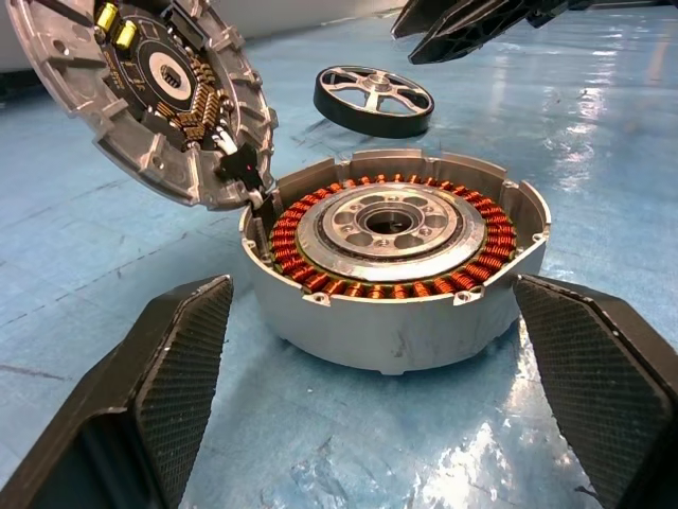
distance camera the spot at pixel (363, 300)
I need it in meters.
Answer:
Estimated at 0.099 meters.
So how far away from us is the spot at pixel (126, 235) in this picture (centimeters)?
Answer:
Depth: 20.3 centimeters.
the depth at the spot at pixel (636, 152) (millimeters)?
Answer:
Roughly 239 millimeters from the viewpoint.
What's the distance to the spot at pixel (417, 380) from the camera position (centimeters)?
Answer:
Around 12.2 centimeters.
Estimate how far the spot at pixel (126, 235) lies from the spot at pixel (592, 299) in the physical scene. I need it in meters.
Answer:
About 0.197 meters.
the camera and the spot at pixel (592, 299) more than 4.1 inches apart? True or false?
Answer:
false
